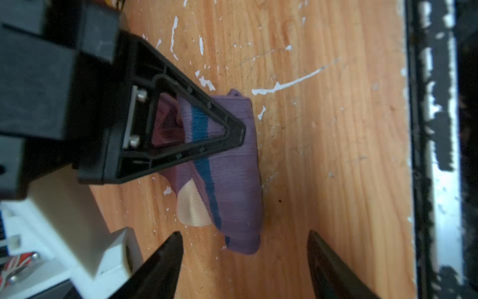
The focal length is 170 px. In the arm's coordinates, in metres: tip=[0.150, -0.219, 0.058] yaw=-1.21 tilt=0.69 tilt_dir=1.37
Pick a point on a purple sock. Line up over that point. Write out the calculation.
Purple sock: at (233, 168)
Going straight down, the gripper lands at: (266, 216)
Offset right in the image ≈ -0.018 m
Offset up in the image ≈ 0.032 m
Image right, in the arm's axes = (cos(yaw), sin(yaw)) = (cos(-1.21), sin(-1.21)) = (0.353, -0.936)
Image up, in the arm's axes = (-sin(yaw), cos(yaw)) = (0.936, 0.353)
Move = offset right × image right + offset up × image up = -0.018 × (0.353, -0.936) + 0.032 × (0.936, 0.353) = (0.024, 0.028) m
New position = tip + move = (0.150, -0.219) + (0.024, 0.028) = (0.174, -0.191) m
Distance to move = √(0.024² + 0.028²) = 0.037 m
Already lined up (within 0.02 m)? 0.037 ≥ 0.02, so no
